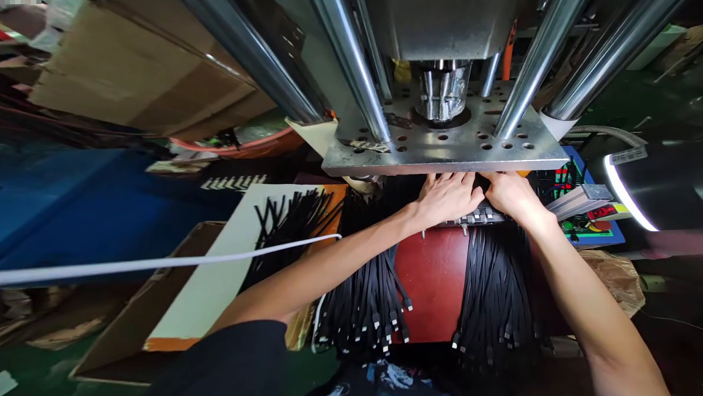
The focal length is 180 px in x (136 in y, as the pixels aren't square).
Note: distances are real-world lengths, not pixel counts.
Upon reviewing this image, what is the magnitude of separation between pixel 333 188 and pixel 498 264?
1.407 feet

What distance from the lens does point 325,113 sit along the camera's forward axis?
0.29 m

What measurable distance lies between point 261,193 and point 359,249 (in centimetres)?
40.7

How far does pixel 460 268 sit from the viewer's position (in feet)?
0.98

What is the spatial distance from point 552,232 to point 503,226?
13.5 centimetres

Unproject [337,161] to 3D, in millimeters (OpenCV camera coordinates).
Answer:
(-12, -53, 229)

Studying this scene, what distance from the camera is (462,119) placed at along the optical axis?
0.725ft

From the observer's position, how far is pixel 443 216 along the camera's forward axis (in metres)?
0.23

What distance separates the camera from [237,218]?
21.99 inches

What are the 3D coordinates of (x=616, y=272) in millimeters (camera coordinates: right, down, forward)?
(862, 353, 322)

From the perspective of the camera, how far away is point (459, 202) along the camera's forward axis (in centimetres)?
23.8

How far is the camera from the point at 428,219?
232 millimetres

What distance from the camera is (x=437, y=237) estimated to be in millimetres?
348

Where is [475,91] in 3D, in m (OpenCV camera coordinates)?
(0.179, -0.218, 0.230)

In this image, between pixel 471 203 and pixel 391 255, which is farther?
pixel 391 255

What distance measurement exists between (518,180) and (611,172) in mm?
164

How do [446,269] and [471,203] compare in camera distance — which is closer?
[471,203]

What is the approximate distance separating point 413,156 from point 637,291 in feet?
2.86

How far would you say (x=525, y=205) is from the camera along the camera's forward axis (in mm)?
192

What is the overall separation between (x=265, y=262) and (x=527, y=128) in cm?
53.4
